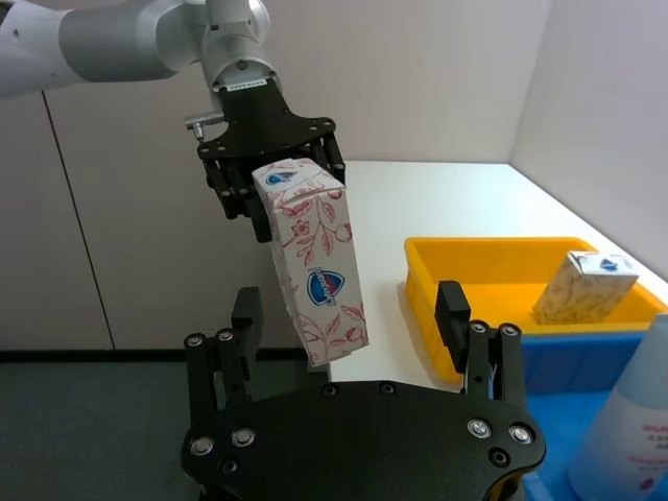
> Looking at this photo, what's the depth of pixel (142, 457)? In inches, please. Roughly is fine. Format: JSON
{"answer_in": 36}
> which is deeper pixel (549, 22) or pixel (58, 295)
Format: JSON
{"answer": "pixel (58, 295)"}
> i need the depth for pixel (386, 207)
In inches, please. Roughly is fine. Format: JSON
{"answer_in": 30}
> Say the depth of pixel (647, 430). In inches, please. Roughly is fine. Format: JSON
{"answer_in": 10}
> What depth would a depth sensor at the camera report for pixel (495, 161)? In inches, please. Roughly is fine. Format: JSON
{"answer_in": 38}
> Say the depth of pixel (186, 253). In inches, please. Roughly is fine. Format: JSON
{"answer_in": 39}
